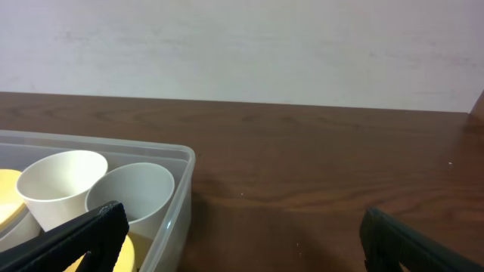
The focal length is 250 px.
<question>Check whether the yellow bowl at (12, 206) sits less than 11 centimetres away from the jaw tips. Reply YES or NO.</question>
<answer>NO.</answer>
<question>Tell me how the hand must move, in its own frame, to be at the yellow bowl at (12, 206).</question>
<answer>Left by 21.2 centimetres, down by 8.4 centimetres, forward by 10.5 centimetres.</answer>
